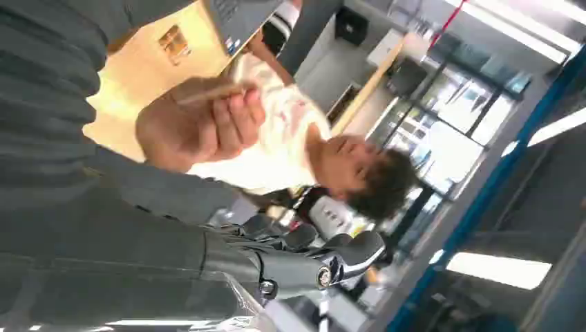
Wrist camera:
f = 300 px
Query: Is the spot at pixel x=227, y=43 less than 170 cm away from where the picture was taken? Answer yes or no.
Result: Yes.
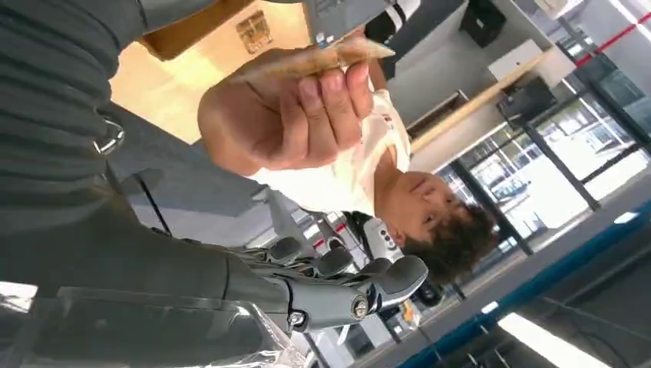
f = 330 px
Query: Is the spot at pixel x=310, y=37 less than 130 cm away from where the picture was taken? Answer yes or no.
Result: Yes.
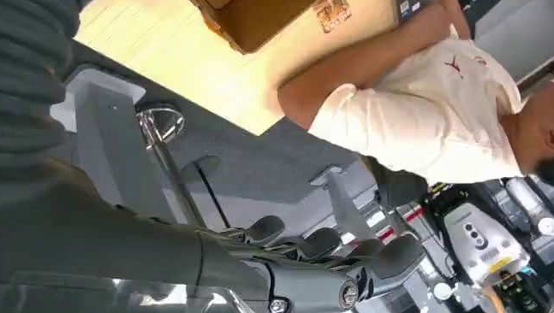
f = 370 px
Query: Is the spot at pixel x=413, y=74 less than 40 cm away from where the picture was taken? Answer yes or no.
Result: No.
